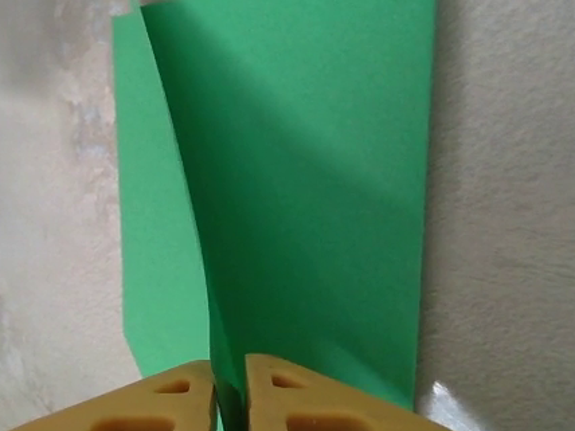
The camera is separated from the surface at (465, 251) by 4in.
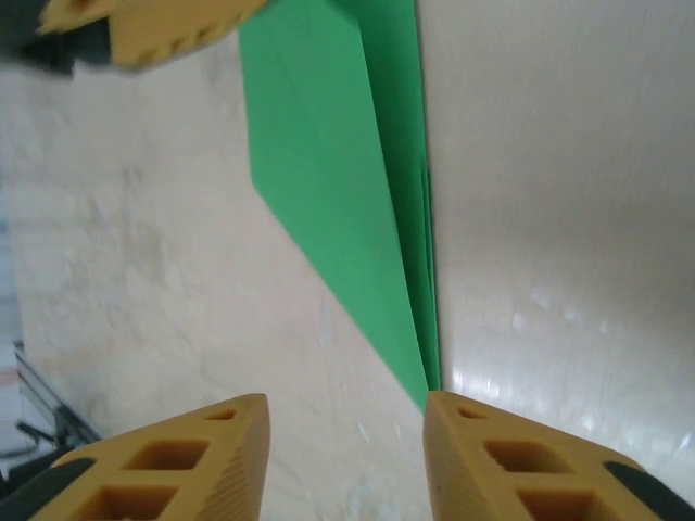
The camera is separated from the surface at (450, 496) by 3in.
